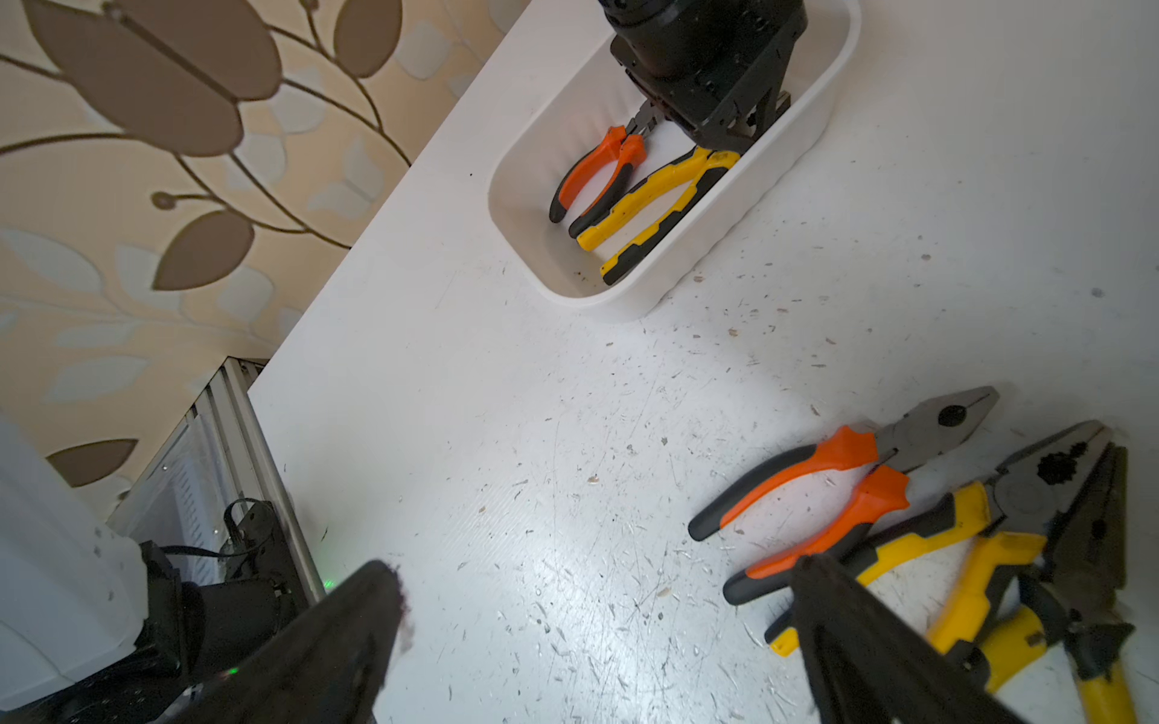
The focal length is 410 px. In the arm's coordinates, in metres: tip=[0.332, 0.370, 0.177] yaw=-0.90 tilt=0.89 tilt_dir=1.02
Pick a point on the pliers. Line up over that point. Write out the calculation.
Pliers: pixel (943, 420)
Where the gripper would land: (698, 545)
Error right in the image ≈ 0.126 m
Error up in the image ≈ 0.058 m
Image right, in the arm's axes = (cos(yaw), sin(yaw)) = (cos(-0.90), sin(-0.90)) = (0.622, -0.783)
Image up, in the arm's axes = (-sin(yaw), cos(yaw)) = (0.783, 0.622)
Move = error right · image right + error up · image up = 0.126 · (0.622, -0.783) + 0.058 · (0.783, 0.622) = (0.124, -0.063) m
Target = tip + move = (0.332, 0.370) + (0.124, -0.063) = (0.456, 0.307) m
Length of the move = √(0.124² + (-0.063)²) = 0.139 m
Lined up to begin with (within 0.02 m)? 0.139 ≥ 0.02, so no
